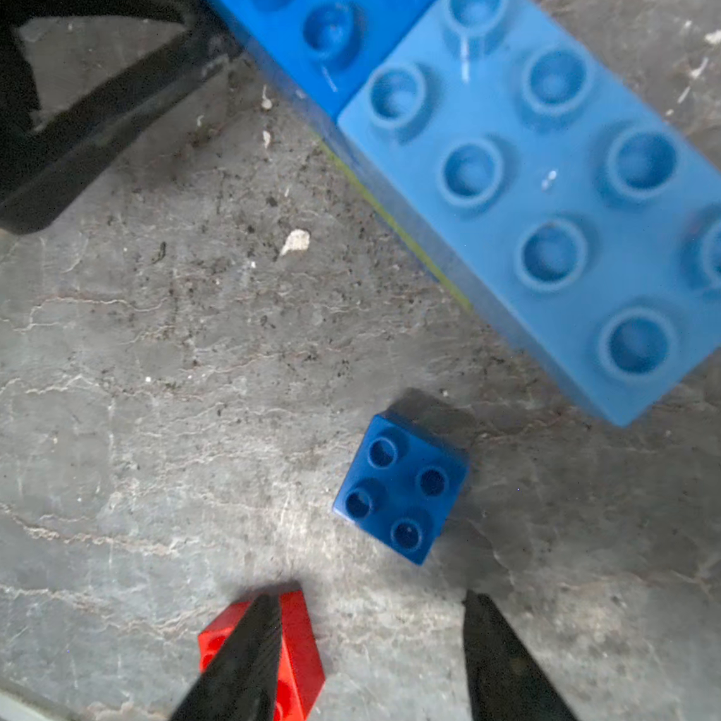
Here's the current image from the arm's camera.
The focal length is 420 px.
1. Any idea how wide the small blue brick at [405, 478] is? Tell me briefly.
The estimated width of the small blue brick at [405, 478] is 32 millimetres.
